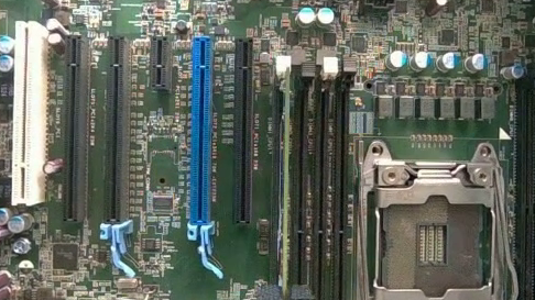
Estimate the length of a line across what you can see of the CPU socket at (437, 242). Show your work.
Actual size ~ 7.9 cm
Edges: (355, 241), (508, 244)
Size in pixels = sqrt((508 - 355)**2 + (244 - 241)**2) = 153 px
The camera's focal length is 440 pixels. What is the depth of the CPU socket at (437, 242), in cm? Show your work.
Distance from the camera = focal length * actual size / size in pixels = 440 * 7.9 / 153 = 22.7 cm
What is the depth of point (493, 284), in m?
0.220
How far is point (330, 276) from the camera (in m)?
0.217
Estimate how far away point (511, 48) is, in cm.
22.5
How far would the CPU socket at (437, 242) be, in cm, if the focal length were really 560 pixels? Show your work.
Distance from the camera = focal length * actual size / size in pixels = 560 * 7.9 / 153 = 28.9 cm
